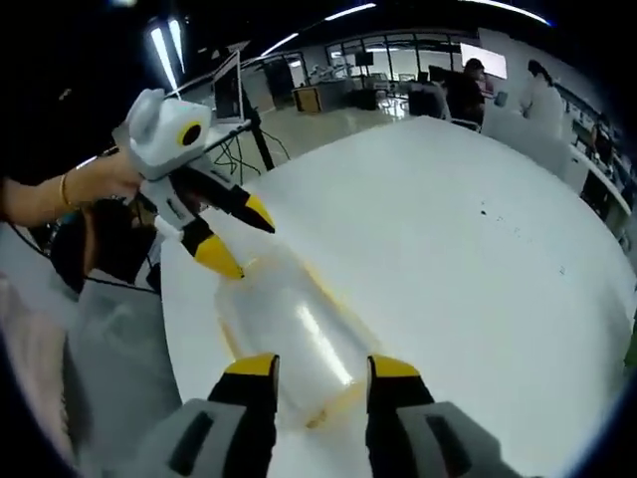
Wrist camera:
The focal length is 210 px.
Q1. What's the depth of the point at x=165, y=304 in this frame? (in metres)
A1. 0.314 metres, roughly.

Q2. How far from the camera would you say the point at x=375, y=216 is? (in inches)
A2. Around 13.8 inches.

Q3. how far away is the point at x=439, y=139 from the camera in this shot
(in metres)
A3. Depth: 0.552 metres.

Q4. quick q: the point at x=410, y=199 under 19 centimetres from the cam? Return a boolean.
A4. False

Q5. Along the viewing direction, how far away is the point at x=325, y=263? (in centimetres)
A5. Roughly 30.7 centimetres.

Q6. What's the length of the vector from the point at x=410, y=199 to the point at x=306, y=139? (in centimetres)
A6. That's roughly 303.7 centimetres.

